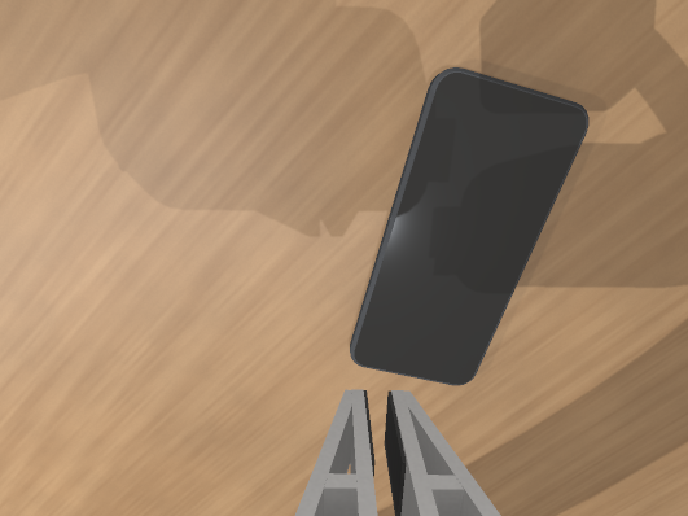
[request] What distance is the phone located at column 464, row 223 from the camera at?
1) 18.3 inches
2) 29.8 inches
3) 6.9 inches
4) 11.3 inches
[reply] 3
[request] Which of the spot at column 619, row 328 and the spot at column 467, row 75 is the camera farther from?
1) the spot at column 467, row 75
2) the spot at column 619, row 328
[reply] 2
[request] Compare the spot at column 581, row 279 with the spot at column 119, row 480: which one is closer to the camera?
1) the spot at column 119, row 480
2) the spot at column 581, row 279
[reply] 2
[request] Next, the distance between the phone located at column 464, row 223 and the spot at column 119, row 480.
1) 16.0 inches
2) 10.0 inches
3) 6.2 inches
4) 3.9 inches
[reply] 2
[request] From where this photo was taken, how far away is the spot at column 51, row 422?
1) 8.4 inches
2) 5.0 inches
[reply] 1
[request] Tell me how far into the scene the spot at column 683, row 239 sits, measured from the camera.
1) 7.5 inches
2) 14.6 inches
[reply] 1
[request] How distant is the spot at column 467, row 75 from the spot at column 651, row 323?
1) 3.7 inches
2) 6.5 inches
[reply] 2
